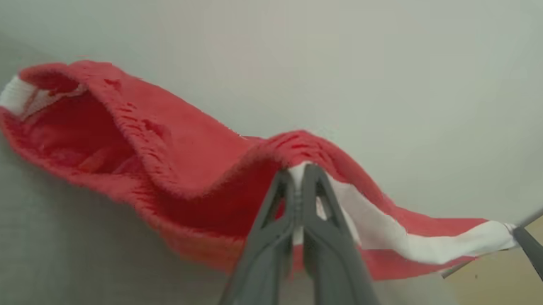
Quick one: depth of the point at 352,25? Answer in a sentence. In camera coordinates, the point at 352,25 has a depth of 0.490 meters.
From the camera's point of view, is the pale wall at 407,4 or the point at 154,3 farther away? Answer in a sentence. In terms of distance to the camera, between the point at 154,3 and the pale wall at 407,4 the larger belongs to the pale wall at 407,4.
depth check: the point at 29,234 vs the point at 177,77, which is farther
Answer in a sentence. Measured from the camera, the farther of the point at 29,234 and the point at 177,77 is the point at 177,77.
